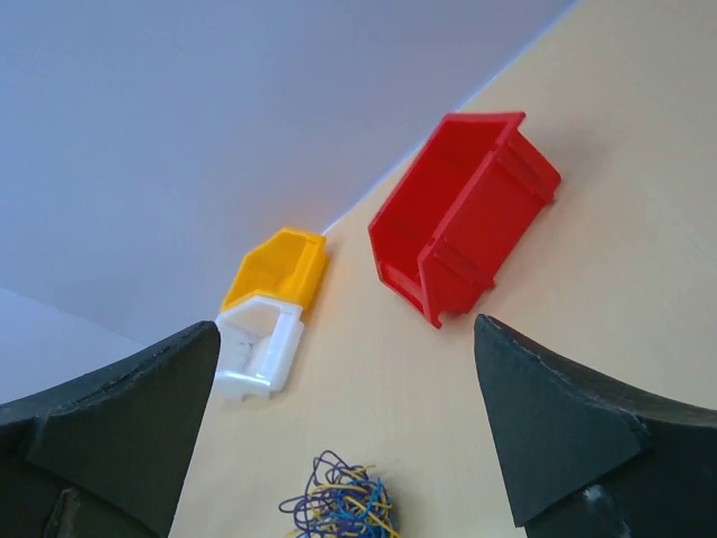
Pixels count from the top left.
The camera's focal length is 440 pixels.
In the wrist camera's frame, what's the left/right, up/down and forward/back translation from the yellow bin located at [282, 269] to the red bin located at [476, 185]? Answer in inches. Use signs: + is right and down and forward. (8.8, -2.5, -16.8)
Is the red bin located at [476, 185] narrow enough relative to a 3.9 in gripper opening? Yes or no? No
